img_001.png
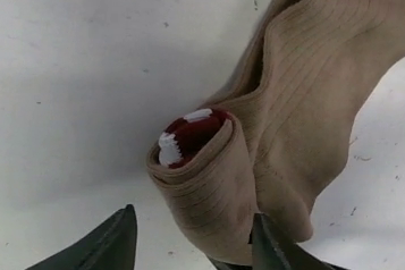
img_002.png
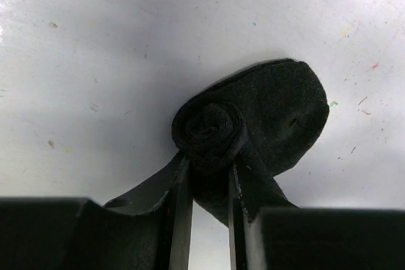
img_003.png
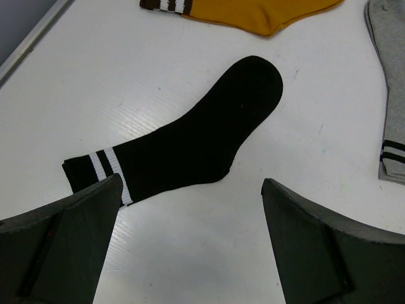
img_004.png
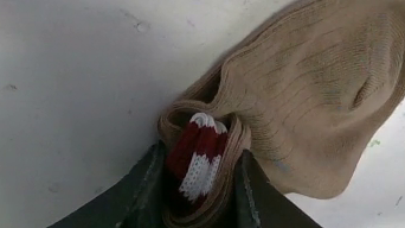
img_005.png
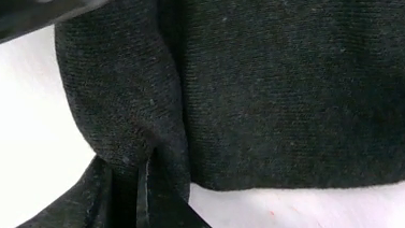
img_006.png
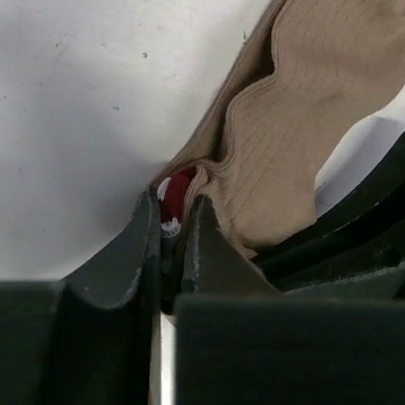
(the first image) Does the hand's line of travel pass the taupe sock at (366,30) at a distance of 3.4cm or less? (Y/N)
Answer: N
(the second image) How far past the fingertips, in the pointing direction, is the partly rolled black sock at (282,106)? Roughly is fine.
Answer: 2cm
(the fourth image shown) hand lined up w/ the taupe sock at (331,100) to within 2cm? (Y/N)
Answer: N
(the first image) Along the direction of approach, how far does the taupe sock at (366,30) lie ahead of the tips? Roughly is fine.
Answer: 8cm
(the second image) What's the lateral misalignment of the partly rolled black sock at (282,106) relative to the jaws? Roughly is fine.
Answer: 4cm to the right
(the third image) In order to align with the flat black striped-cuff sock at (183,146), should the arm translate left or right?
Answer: left
